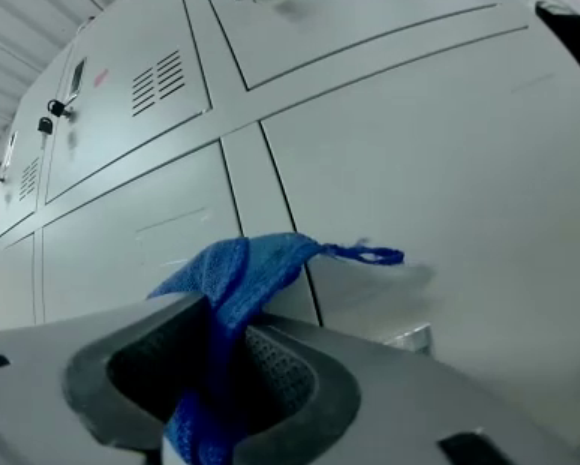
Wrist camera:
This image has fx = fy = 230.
Looking at the surface at (59,293) and the blue cloth at (237,281), the camera sits closer to the blue cloth at (237,281).
The direct distance between the surface at (117,357) and the blue cloth at (237,281) works out to 5.8 cm.
Seen from the camera, the surface at (325,78) lies at a depth of 13.8 cm.
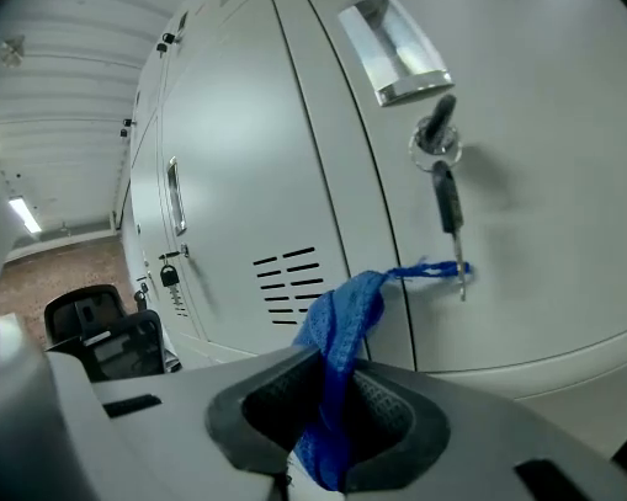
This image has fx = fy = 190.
Looking at the surface at (218,225) and the hanging key at (449,198), the camera sits closer to the hanging key at (449,198).
The direct distance between the hanging key at (449,198) and the surface at (461,355) works out to 10.0 cm.
Seen from the camera, the surface at (237,276) lies at a depth of 18.1 cm.
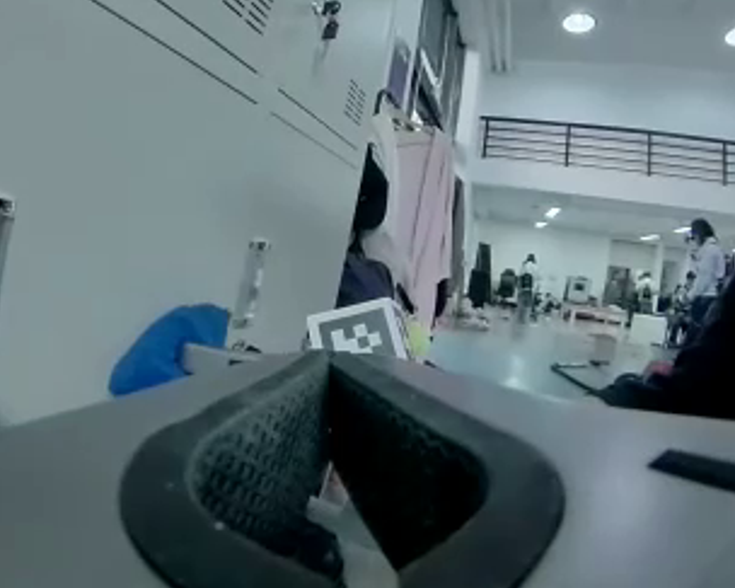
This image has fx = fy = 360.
Looking at the surface at (388,153) and the cloth at (165,347), the camera sits closer to the cloth at (165,347).
The direct distance between the cloth at (165,347) and the surface at (417,453) works out to 28.6 cm.
Seen from the camera, the surface at (180,301) lies at a depth of 33.3 cm.
